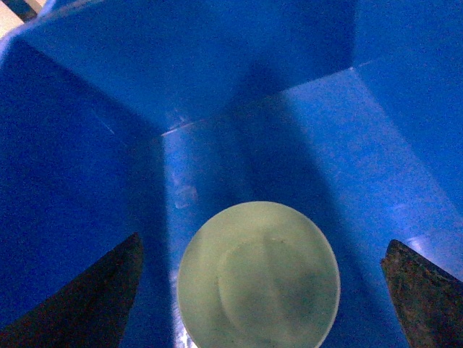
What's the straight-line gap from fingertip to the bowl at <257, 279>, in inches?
Looks like 6.6 in.
